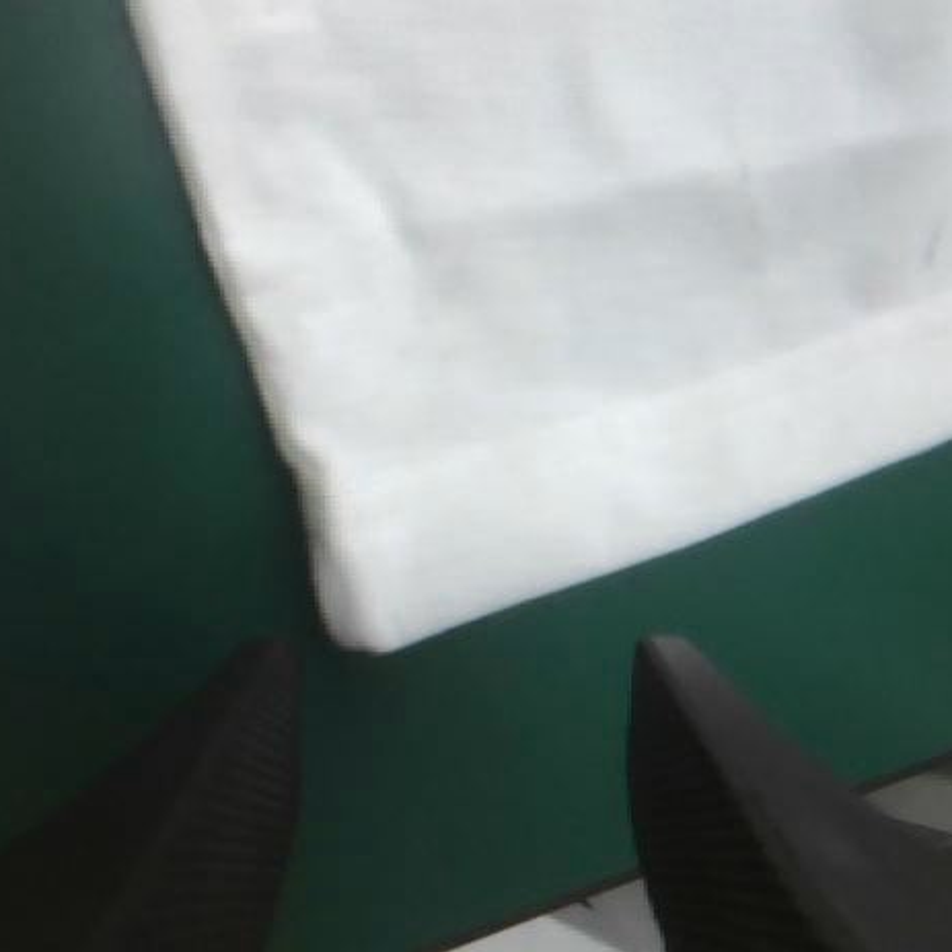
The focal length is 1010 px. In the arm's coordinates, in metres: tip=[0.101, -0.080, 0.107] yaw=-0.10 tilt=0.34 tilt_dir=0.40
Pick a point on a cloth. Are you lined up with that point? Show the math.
Cloth: pixel (597, 278)
Spot straight below the gripper: (408, 616)
Gap right in the image ≈ 0.031 m
Gap up in the image ≈ 0.047 m
Image right, in the arm's axes = (cos(yaw), sin(yaw)) = (cos(-0.10), sin(-0.10)) = (0.995, -0.100)
Image up, in the arm's axes = (-sin(yaw), cos(yaw)) = (0.100, 0.995)
Move = gap right × image right + gap up × image up = 0.031 × (0.995, -0.100) + 0.047 × (0.100, 0.995) = (0.036, 0.044) m
Goal = tip + move = (0.101, -0.080) + (0.036, 0.044) = (0.137, -0.036) m
Length of the move = √(0.036² + 0.044²) = 0.057 m
Lined up (within 0.02 m)? 0.057 ≥ 0.02, so no
